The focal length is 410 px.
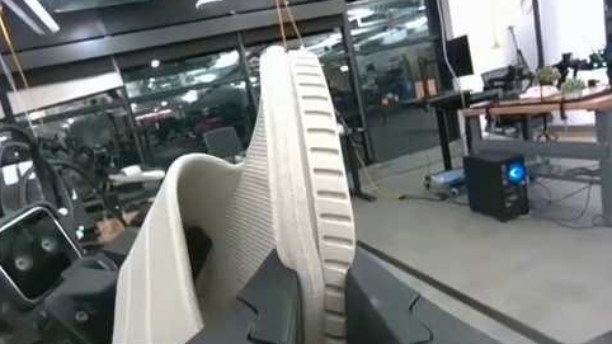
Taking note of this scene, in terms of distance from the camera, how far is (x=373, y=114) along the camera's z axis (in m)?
5.422

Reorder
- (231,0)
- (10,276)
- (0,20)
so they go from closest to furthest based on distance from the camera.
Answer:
(10,276)
(0,20)
(231,0)

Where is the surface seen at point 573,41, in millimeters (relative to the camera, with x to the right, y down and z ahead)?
(2474, -1209, 3983)

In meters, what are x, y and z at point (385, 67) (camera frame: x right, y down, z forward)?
(1.001, -1.323, 5.387)

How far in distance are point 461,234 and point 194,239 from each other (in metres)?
3.399

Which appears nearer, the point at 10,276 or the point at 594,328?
the point at 10,276

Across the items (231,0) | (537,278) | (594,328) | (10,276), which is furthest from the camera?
(231,0)

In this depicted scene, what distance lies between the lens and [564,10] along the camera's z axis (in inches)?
155.15

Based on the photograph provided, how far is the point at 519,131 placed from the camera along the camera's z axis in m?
3.557

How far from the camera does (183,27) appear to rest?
4.592 metres

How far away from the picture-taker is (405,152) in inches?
217.85

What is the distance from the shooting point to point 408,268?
2.918 meters

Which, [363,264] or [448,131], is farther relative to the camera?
[448,131]

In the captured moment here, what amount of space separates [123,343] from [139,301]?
1.8cm

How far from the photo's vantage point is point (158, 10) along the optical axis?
4480 mm

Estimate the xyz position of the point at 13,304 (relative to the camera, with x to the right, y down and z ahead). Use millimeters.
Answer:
(-157, 71, 209)

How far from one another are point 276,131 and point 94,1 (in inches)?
186.23

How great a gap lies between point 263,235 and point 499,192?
3.578 m

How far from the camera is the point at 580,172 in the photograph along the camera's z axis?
10.447 feet

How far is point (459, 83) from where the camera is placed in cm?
397.4

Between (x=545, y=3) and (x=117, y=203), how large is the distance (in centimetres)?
399.0

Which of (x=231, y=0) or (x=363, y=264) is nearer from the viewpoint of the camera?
(x=363, y=264)

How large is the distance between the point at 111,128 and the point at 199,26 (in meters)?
1.517
